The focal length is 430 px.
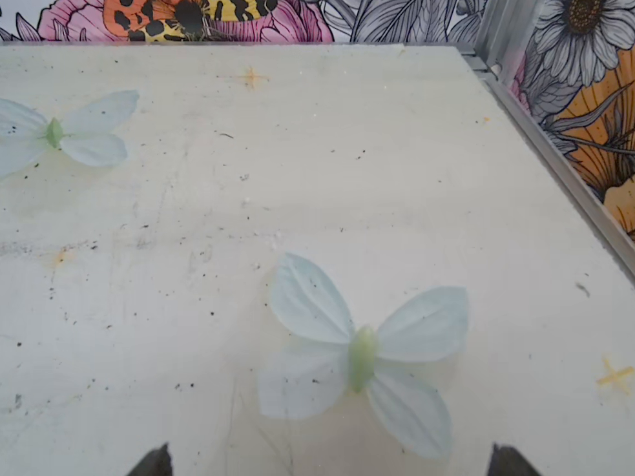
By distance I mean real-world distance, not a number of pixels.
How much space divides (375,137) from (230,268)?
147 millimetres

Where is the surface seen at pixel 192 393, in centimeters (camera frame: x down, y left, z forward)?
(6.2, 5.3, 18.8)

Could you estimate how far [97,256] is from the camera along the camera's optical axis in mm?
229

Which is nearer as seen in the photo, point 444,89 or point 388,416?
point 388,416

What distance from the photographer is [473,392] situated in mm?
198

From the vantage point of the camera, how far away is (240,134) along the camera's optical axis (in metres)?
0.303

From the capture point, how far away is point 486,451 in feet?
0.598

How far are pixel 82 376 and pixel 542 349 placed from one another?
214 mm

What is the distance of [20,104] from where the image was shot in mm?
305

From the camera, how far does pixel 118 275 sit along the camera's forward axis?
223 millimetres

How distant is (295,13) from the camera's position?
0.415 meters

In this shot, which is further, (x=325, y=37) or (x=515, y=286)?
(x=325, y=37)

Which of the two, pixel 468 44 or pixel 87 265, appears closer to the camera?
pixel 87 265

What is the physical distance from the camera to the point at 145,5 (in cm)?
38.8

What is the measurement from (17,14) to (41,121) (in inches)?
6.00

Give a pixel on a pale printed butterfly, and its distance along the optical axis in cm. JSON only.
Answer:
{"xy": [360, 352], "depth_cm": 20.6}

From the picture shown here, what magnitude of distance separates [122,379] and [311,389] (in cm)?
8.1

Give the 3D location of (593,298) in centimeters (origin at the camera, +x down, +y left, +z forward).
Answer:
(3.1, -15.4, 23.6)
